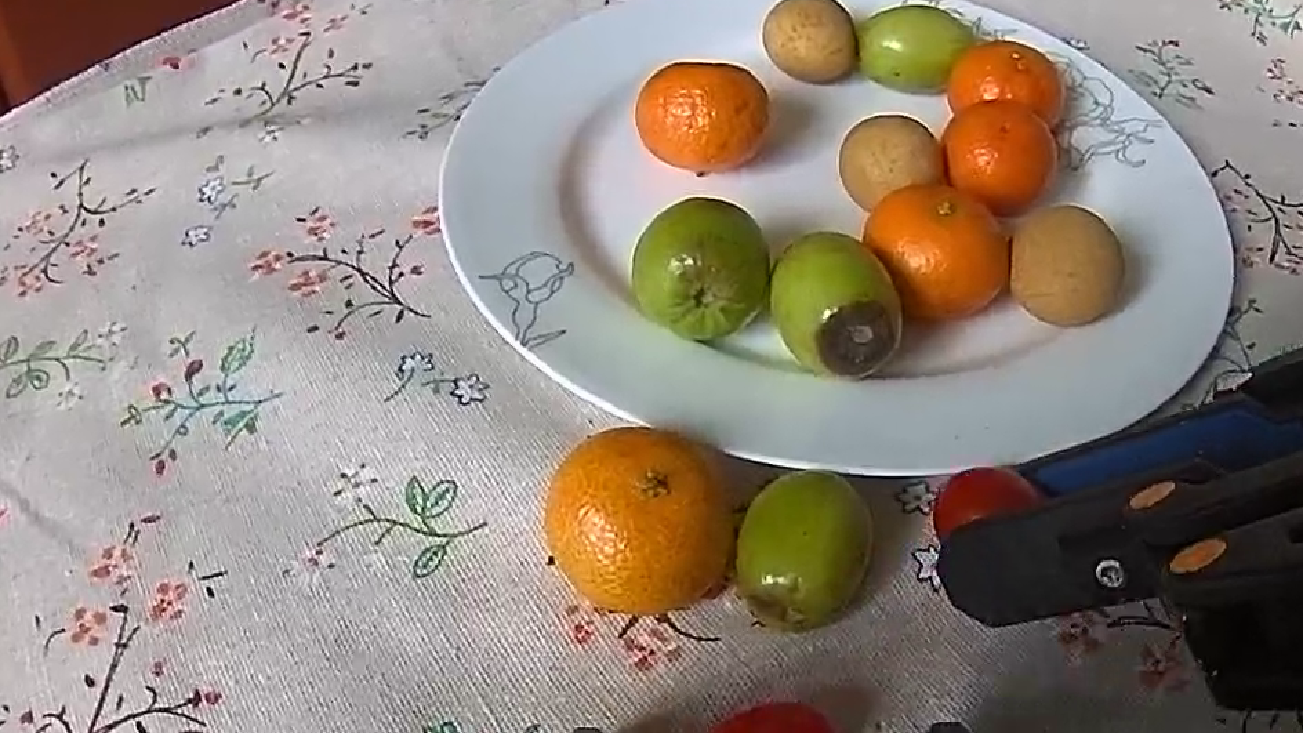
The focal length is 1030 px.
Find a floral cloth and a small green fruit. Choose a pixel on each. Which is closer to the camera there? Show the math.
Floral cloth: pixel (140, 461), depth ≈ 20.4 cm
Small green fruit: pixel (808, 529), depth ≈ 18.0 cm
Comparison: 18.0 < 20.4
Closer: small green fruit
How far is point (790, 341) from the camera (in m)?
0.21
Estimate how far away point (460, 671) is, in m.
0.18
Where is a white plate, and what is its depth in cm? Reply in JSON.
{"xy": [554, 187], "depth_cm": 24.9}
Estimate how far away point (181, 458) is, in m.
0.21
